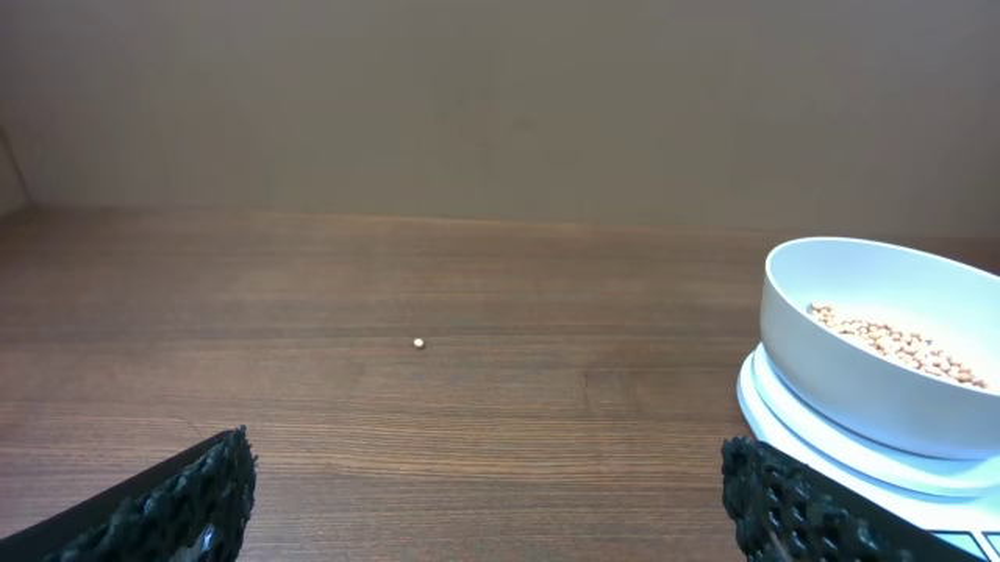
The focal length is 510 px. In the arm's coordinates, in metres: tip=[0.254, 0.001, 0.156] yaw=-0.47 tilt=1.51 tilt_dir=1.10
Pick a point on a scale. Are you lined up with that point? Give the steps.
Scale: at (939, 492)
Where the gripper would land if lowered straight down: below the image
Error right in the image ≈ 0.236 m
Error up in the image ≈ 0.110 m
Image right, in the arm's axes = (cos(yaw), sin(yaw)) = (cos(-0.47), sin(-0.47)) = (0.892, -0.453)
Image up, in the arm's axes = (-sin(yaw), cos(yaw)) = (0.453, 0.892)
Move = error right × image right + error up × image up = 0.236 × (0.892, -0.453) + 0.110 × (0.453, 0.892) = (0.260, -0.009) m
Target = tip + move = (0.254, 0.001) + (0.260, -0.009) = (0.514, -0.008) m
Distance to move = √(0.260² + (-0.009)²) = 0.260 m
Lined up (within 0.02 m)? 0.260 ≥ 0.02, so no
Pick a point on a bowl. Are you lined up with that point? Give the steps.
Bowl: at (925, 414)
Where the gripper would land if lowered straight down: below the image
Error right in the image ≈ 0.209 m
Error up in the image ≈ 0.115 m
Image right, in the arm's axes = (cos(yaw), sin(yaw)) = (cos(-0.47), sin(-0.47)) = (0.892, -0.453)
Image up, in the arm's axes = (-sin(yaw), cos(yaw)) = (0.453, 0.892)
Move = error right × image right + error up × image up = 0.209 × (0.892, -0.453) + 0.115 × (0.453, 0.892) = (0.239, 0.008) m
Target = tip + move = (0.254, 0.001) + (0.239, 0.008) = (0.493, 0.009) m
Distance to move = √(0.239² + 0.008²) = 0.239 m
Lined up (within 0.02 m)? 0.239 ≥ 0.02, so no
